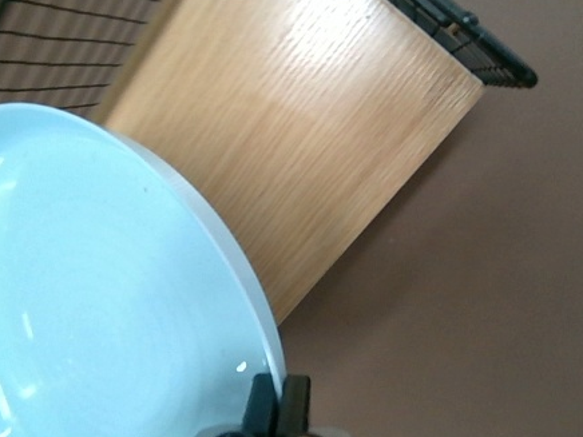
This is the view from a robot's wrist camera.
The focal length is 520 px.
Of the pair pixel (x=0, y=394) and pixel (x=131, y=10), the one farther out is pixel (x=131, y=10).
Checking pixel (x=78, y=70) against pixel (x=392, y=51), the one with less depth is pixel (x=392, y=51).
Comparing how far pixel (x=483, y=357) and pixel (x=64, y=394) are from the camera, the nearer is pixel (x=64, y=394).
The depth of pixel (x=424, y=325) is 44.8 cm.
